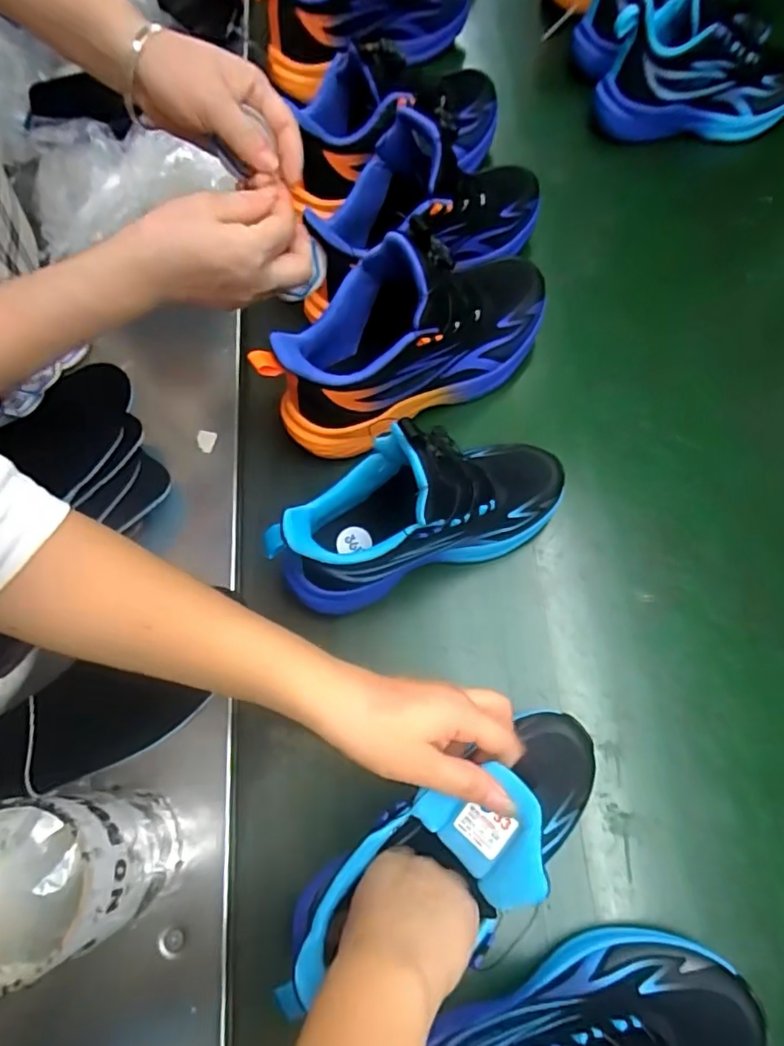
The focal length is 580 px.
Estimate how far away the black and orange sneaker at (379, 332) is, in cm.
47.3
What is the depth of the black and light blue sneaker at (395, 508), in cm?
41.8
